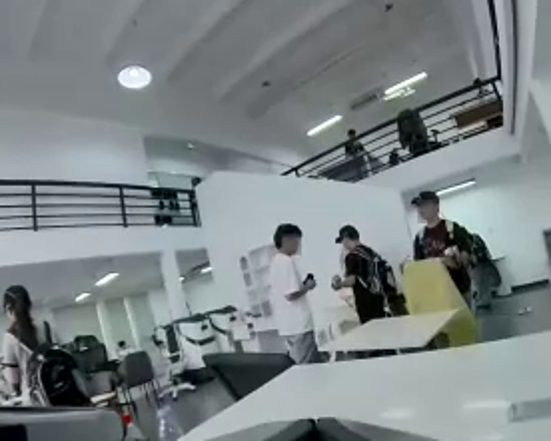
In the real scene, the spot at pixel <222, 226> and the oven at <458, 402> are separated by 5.28 m, point to point.
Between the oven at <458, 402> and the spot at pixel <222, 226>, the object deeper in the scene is the spot at pixel <222, 226>.
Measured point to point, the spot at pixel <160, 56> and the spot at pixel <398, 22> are 4.39 m apart.
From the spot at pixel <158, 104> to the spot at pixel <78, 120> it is 1.60 m.
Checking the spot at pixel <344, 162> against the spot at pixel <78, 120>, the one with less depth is the spot at pixel <78, 120>.
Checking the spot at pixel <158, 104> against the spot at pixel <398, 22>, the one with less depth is the spot at pixel <398, 22>.
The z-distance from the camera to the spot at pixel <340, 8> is 4.71 m.
